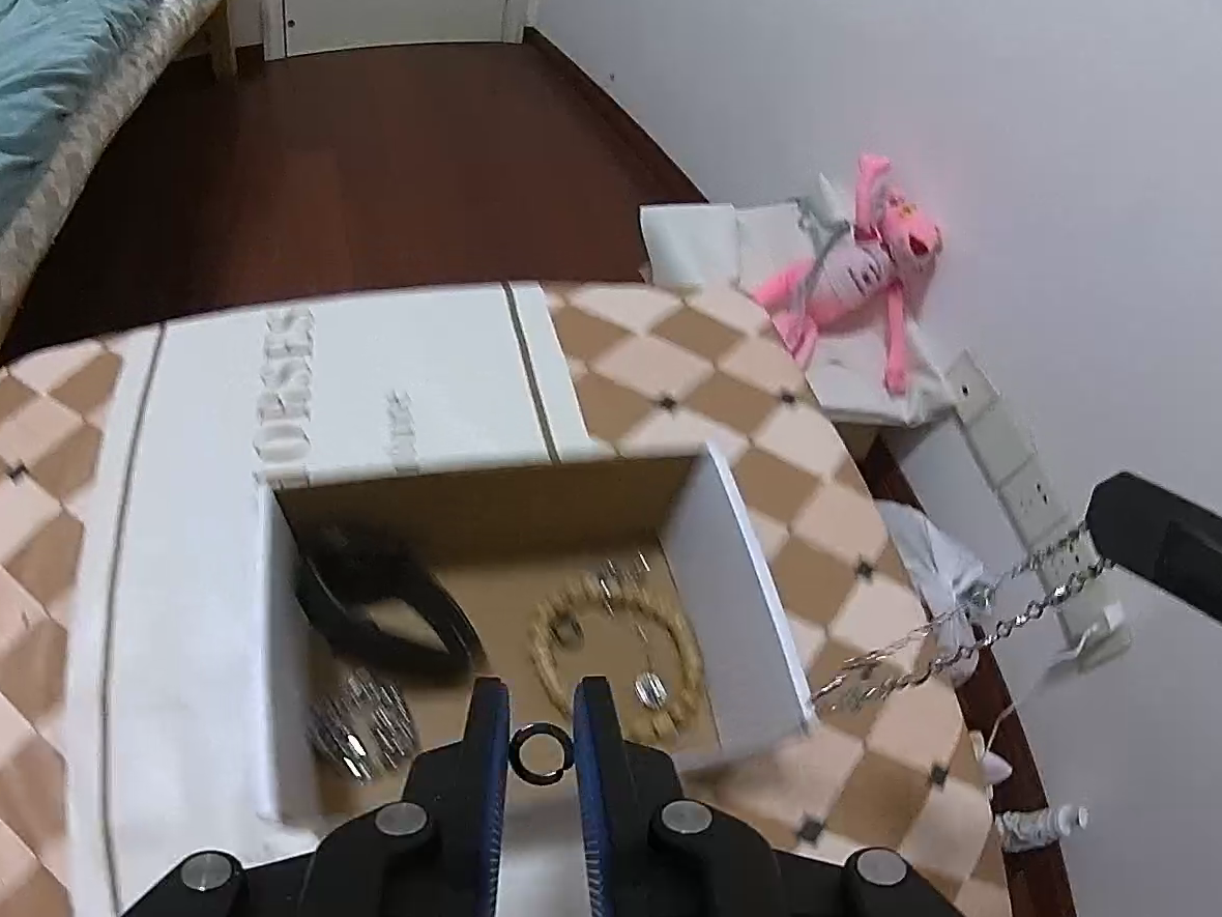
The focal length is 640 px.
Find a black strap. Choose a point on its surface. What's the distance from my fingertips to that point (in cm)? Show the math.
Where the fingertips would meet: at (534, 696), depth ≈ 13.1 cm
Black strap: at (350, 570), depth ≈ 24.8 cm
Forward = object depth - fingertip depth = 24.8 - 13.1 = 11.7 cm
Right of the fingertips ≈ -7.4 cm
Down from the fingertips ≈ -1.9 cm
Straight-line distance = √(forward² + right² + down²) = √(11.7² + (-7.4)² + (-1.9)²) = 14.0 cm
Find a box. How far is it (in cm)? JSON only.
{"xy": [505, 538], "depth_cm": 27.5}
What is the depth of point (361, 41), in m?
1.68
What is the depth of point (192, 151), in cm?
124.3
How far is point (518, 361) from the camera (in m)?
0.35
